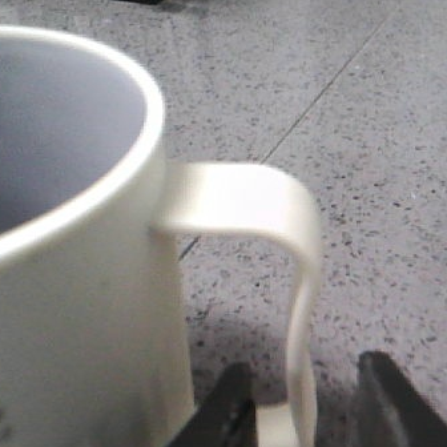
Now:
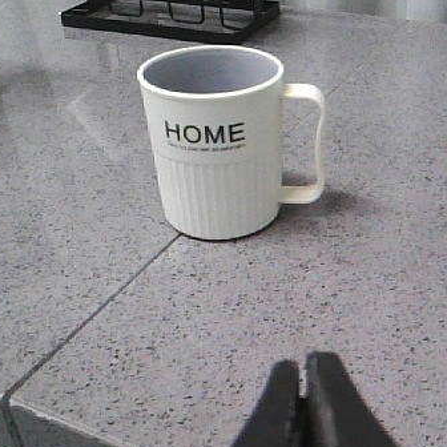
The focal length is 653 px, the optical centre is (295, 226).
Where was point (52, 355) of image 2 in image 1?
out of view
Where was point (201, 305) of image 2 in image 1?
out of view
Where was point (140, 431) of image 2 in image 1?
out of view
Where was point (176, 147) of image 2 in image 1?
out of view
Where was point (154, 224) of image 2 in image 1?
out of view
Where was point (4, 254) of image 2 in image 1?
out of view
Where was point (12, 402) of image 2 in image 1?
out of view
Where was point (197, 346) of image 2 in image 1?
out of view
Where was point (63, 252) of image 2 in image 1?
out of view
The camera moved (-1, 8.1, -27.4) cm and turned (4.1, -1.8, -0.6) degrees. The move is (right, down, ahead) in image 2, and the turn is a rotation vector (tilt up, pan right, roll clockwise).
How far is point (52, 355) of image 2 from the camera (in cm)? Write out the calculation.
In image 1: out of view, so can't triangulate
Depth by eye ≈ 32.2 cm
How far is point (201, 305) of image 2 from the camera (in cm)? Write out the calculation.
In image 1: out of view, so can't triangulate
Depth by eye ≈ 35.2 cm
